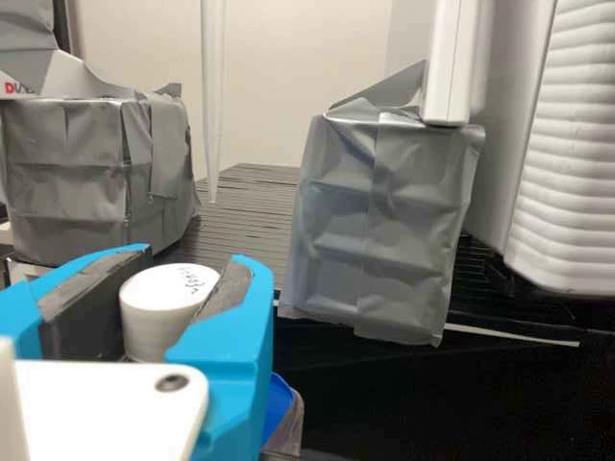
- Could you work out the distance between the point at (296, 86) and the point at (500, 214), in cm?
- 67.8 centimetres
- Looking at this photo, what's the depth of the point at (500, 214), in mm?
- 232 millimetres
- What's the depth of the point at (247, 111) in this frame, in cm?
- 87.7 centimetres
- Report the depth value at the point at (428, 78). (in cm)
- 19.6 centimetres
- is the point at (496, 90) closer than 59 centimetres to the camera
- Yep
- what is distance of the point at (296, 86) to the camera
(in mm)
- 837 millimetres
